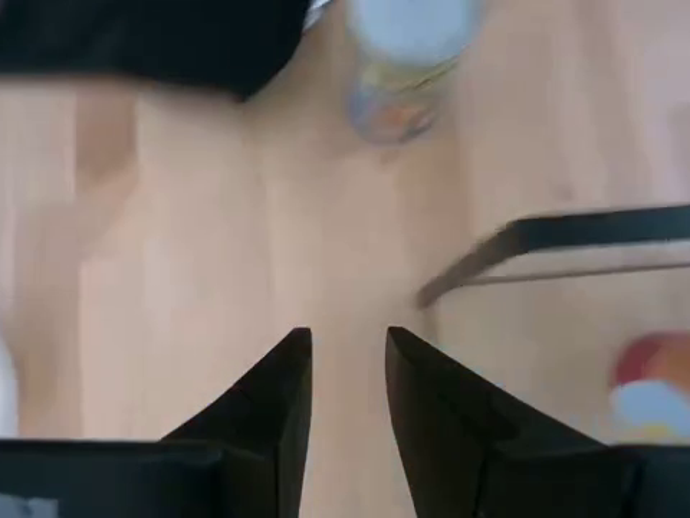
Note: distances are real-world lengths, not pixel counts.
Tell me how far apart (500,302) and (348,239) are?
107 millimetres

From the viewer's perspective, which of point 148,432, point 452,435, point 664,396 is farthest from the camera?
point 148,432

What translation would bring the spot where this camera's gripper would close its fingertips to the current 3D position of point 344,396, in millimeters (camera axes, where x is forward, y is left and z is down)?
(197, 1, 70)

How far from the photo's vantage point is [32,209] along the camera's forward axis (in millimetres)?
322

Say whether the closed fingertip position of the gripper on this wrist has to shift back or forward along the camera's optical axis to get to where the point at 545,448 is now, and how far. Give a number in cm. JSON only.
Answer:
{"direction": "back", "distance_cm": 5.1}

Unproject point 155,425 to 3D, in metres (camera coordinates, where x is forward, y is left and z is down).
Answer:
(0.300, 0.127, 0.111)

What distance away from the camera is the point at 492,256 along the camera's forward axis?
15.9cm

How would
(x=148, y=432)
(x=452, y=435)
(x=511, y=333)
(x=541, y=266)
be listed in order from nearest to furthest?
(x=452, y=435), (x=511, y=333), (x=148, y=432), (x=541, y=266)

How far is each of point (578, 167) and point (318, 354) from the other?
221 millimetres

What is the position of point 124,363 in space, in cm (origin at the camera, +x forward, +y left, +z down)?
(30.6, 15.2, 7.2)

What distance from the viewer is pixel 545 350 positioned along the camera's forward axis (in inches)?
10.63

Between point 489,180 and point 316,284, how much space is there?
140 mm

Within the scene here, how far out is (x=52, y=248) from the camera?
317 mm

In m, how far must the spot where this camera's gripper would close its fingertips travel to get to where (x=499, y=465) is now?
0.056

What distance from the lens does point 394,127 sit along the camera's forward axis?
0.311m

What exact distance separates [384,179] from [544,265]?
12.2 centimetres

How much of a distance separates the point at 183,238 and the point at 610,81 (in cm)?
32.3

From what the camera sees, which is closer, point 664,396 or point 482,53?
point 664,396

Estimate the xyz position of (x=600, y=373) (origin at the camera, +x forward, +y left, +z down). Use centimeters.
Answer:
(26.8, -14.0, 6.3)

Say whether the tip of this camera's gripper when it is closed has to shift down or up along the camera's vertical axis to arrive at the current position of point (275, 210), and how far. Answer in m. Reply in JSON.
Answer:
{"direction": "up", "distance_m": 0.054}

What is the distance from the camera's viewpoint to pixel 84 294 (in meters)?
0.313

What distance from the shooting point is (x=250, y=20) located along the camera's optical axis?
0.315 m

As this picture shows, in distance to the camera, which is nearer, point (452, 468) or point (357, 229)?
point (452, 468)

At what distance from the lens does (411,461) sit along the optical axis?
8.8 cm

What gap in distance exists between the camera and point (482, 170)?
0.335m

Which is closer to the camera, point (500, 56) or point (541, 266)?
point (541, 266)
